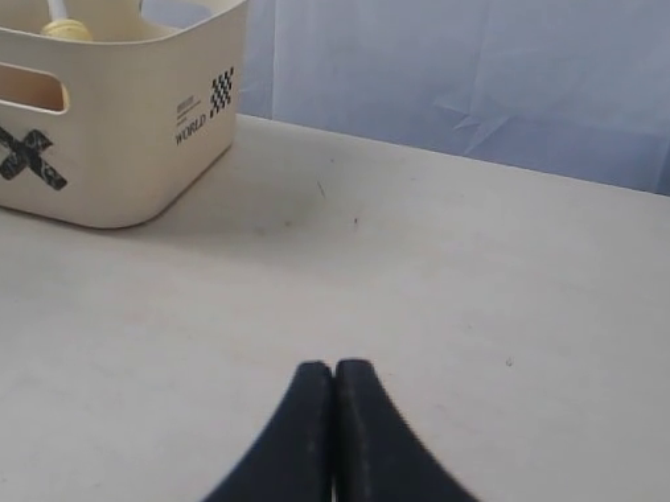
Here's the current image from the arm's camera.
How far away from the viewer does the point at column 361, row 246 sit in centimeters?
50.6
Looking at this photo, what's the depth of the point at column 127, row 393 in centimeters?
35.6
Quick one: depth of the point at column 358, row 469 in centimeters?
8.2
Ranking the point at column 435, row 288 and the point at column 543, row 386 by distance from the camera, which comes out farther?
point at column 435, row 288
Which has the larger depth value, the point at column 201, row 472 or the point at column 0, row 208?
point at column 0, row 208
